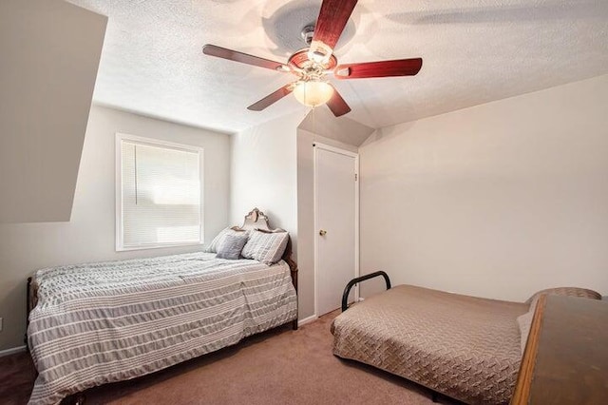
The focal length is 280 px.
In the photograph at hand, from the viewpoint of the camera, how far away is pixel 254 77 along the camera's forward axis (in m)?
2.31

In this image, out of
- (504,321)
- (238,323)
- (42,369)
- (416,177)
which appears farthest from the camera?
(416,177)

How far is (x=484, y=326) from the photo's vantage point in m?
2.04

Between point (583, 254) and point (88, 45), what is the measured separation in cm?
396

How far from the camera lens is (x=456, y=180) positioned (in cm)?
310

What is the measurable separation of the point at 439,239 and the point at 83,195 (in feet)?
12.7

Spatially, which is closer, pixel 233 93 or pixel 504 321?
pixel 504 321

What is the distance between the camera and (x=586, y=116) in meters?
2.41

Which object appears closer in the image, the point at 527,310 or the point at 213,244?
the point at 527,310

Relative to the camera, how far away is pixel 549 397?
0.42m

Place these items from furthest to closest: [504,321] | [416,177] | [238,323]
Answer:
[416,177] > [238,323] > [504,321]

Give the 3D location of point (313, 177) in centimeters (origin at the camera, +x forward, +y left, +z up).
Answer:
(328, -12, 29)

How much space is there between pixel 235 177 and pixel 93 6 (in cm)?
261

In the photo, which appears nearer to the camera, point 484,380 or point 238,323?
point 484,380

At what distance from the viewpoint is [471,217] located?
2.99 metres

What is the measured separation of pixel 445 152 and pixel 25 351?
458cm

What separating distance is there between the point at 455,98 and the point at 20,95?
3324mm

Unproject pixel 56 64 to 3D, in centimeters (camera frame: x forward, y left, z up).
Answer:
(159, 140, 78)

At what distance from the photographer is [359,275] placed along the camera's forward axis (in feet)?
12.8

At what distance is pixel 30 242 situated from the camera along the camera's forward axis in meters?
2.62

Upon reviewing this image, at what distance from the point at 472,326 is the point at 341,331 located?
38.2 inches

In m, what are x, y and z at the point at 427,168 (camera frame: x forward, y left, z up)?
(3.31, -1.45, 0.39)

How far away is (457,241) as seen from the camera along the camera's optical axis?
10.1 ft
